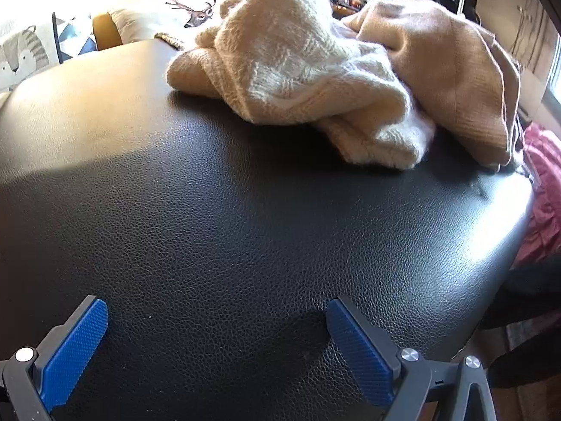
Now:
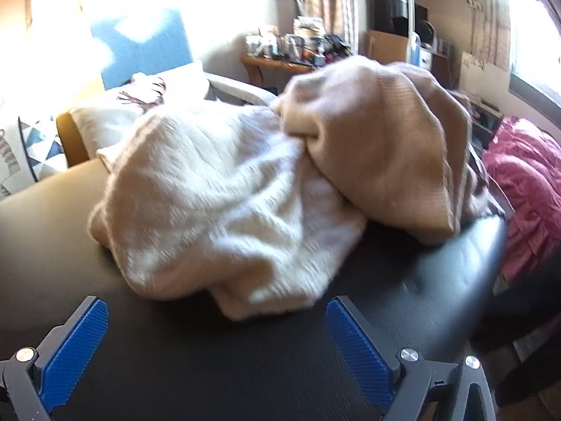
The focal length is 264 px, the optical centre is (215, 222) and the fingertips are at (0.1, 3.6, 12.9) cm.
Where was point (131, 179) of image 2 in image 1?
out of view
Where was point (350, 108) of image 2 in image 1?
[429, 31]
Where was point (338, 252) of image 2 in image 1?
[424, 134]
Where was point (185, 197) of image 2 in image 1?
[320, 30]
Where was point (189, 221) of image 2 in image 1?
[315, 55]
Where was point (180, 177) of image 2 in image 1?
[317, 14]
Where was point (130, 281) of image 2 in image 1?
[249, 98]
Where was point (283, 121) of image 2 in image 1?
[361, 31]
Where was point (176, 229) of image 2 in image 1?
[304, 58]
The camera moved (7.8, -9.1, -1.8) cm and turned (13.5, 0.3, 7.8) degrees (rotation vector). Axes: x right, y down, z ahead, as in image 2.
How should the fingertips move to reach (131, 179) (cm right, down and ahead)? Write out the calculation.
Match in image 1: out of view, so can't triangulate
Depth ≈ 17.6 cm
Right of the camera ≈ -5.9 cm
Down from the camera ≈ -3.0 cm
Offset = (right, down, depth) - fingertips = (-5.9, -3.0, 17.6) - (0.1, 3.6, 12.9) = (-6.0, -6.6, 4.7) cm
Is that point where the fingertips would close? no
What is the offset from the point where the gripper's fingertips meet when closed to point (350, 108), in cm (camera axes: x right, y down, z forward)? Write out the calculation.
Match in image 1: (429, 31)
Lens distortion: too large to triangulate
Depth ≈ 24.0 cm
Right of the camera ≈ 14.7 cm
Down from the camera ≈ -12.4 cm
Offset = (right, down, depth) - fingertips = (14.7, -12.4, 24.0) - (0.1, 3.6, 12.9) = (14.6, -16.0, 11.1) cm
Is that point where the fingertips would close? no
